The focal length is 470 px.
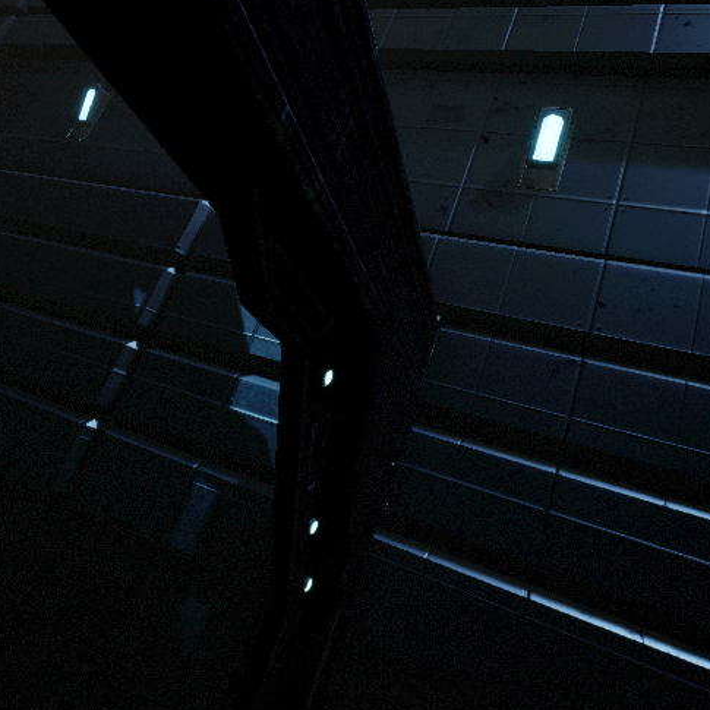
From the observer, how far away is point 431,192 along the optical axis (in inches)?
200

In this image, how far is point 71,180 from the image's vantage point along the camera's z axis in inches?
258

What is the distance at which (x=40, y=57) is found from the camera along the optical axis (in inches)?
325

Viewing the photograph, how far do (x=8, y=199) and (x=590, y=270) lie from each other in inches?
295

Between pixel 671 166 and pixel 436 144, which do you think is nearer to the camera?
pixel 671 166

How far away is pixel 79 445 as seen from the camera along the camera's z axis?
486cm

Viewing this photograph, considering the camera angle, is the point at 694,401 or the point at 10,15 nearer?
the point at 694,401

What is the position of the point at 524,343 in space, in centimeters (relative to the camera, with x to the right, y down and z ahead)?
(148, -9, 405)

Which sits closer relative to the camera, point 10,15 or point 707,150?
point 707,150

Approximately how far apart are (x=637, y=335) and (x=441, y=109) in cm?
346

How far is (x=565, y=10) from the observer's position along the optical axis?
525 cm

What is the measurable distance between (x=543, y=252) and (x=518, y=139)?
1.56 m

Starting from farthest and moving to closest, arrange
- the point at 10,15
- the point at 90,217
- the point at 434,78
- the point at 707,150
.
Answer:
the point at 10,15 → the point at 90,217 → the point at 434,78 → the point at 707,150

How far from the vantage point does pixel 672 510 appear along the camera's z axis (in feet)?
10.6

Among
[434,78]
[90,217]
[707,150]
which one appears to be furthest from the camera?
[90,217]

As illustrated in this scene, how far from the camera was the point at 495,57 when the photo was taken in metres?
5.34

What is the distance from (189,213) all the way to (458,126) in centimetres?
327

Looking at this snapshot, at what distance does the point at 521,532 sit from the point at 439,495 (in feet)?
2.16

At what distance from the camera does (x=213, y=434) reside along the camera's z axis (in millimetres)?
4459

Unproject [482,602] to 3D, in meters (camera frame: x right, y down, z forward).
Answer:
(0.93, 1.81, 3.35)

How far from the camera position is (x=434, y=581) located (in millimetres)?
3482

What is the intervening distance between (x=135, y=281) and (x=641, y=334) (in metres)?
5.18

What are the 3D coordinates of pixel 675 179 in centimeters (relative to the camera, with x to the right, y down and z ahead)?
(303, -165, 438)
